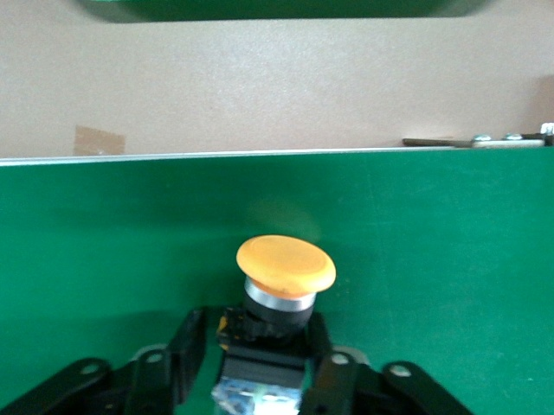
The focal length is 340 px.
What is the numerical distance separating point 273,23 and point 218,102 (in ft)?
0.177

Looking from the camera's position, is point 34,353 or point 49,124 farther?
point 49,124

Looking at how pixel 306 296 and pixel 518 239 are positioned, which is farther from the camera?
pixel 518 239

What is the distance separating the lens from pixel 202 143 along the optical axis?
0.666 feet

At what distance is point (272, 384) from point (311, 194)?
77 mm

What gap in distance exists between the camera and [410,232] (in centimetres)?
14.9

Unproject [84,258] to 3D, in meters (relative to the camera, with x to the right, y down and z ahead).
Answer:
(-0.084, 0.021, 0.143)

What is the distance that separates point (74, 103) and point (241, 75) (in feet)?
0.324

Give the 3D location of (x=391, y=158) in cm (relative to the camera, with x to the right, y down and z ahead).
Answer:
(4.7, -2.1, 14.0)

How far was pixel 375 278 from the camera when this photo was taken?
0.153 metres

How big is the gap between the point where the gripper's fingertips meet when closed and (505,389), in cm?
13.2

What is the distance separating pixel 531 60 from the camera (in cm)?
20.1

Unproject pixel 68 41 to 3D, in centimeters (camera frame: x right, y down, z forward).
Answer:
(-11.8, -9.4, 18.6)

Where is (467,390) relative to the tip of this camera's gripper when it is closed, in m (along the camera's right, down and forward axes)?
(0.107, 0.034, 0.007)

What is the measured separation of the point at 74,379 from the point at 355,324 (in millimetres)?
114

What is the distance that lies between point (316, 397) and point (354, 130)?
0.515 feet

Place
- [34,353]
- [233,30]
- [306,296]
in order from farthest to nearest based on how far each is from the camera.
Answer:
[233,30], [34,353], [306,296]

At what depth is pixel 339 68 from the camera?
7.74 inches

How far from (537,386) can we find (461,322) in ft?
0.194

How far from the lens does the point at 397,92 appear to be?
20.1 cm

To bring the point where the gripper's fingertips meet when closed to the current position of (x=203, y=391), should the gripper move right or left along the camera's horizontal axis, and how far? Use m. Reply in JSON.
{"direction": "left", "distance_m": 0.025}

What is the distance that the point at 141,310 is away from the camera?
5.91 inches

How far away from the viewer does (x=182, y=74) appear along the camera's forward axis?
19.3 centimetres

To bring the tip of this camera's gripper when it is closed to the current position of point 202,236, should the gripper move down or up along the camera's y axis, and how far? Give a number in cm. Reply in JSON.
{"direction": "up", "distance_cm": 4.8}

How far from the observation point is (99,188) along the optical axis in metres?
0.136

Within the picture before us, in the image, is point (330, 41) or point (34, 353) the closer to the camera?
point (34, 353)

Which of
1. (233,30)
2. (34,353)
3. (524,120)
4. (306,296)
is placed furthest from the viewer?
(524,120)
